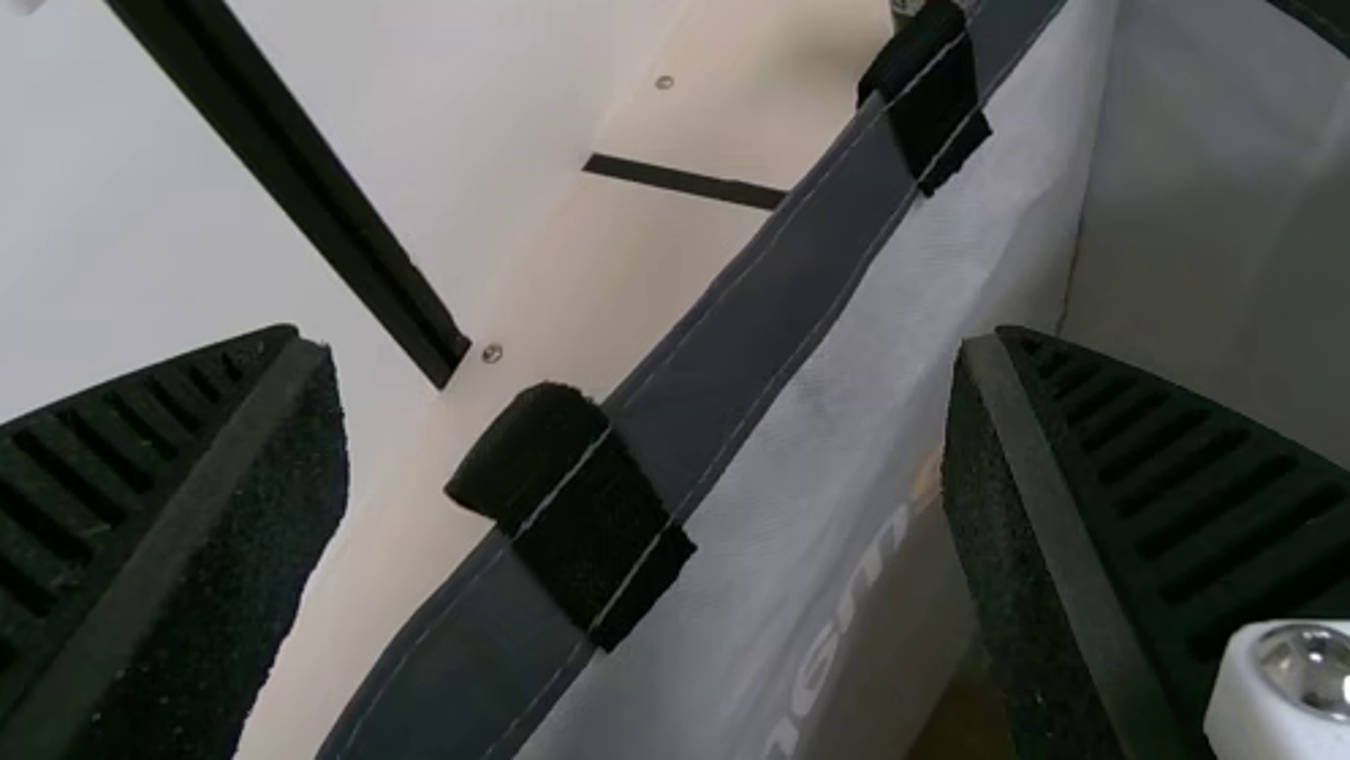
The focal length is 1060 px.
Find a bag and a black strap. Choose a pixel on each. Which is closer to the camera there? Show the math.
Bag: at (1229, 142), depth ≈ 29.2 cm
Black strap: at (560, 481), depth ≈ 17.9 cm
Depths: 17.9 < 29.2
Closer to the camera: black strap
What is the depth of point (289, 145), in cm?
53.7
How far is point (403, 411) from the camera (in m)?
0.665
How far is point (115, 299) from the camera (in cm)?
47.1
